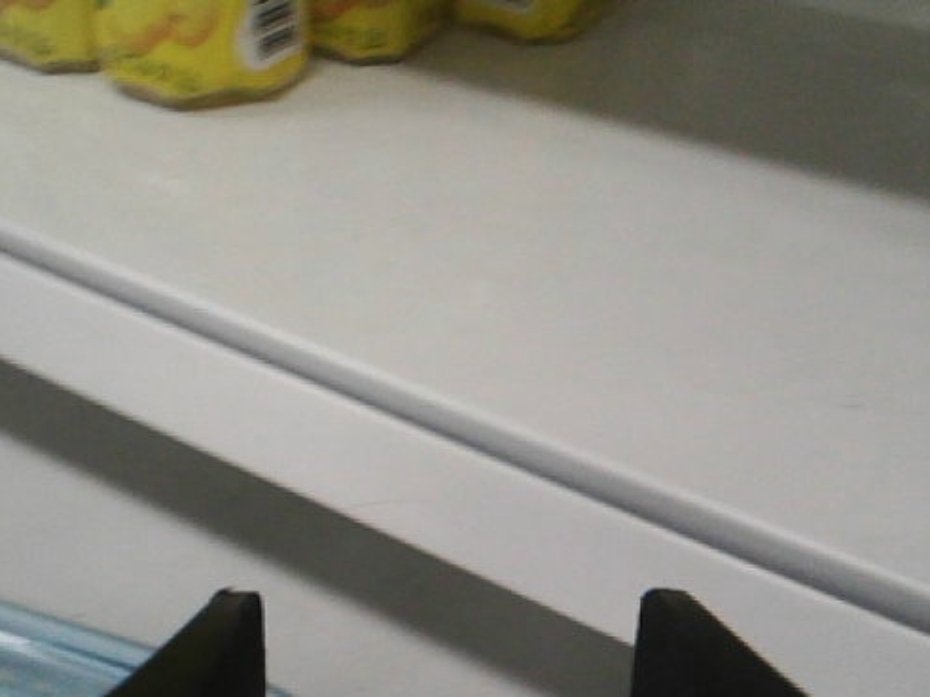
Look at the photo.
Can you confirm the yellow label at pixel (x=178, y=52) lies to the right of the end effector? no
distance from camera to the yellow label at pixel (x=178, y=52)? That's 29.8 cm.
In the gripper's own coordinates, how far up or down is the yellow label at pixel (x=178, y=52) from its approach axis? Shift 7.4 cm up to line up.
